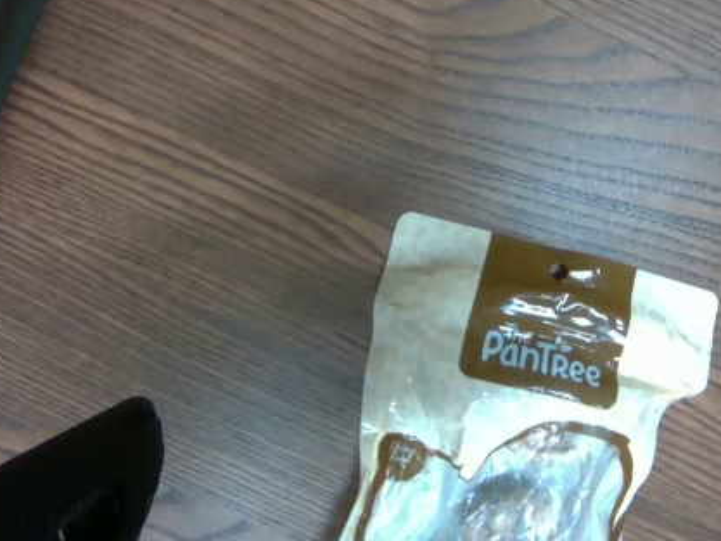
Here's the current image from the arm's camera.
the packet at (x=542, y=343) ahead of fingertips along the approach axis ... 130 millimeters
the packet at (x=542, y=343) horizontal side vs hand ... right
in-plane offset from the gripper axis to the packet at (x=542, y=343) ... 43 millimeters right; 81 millimeters down
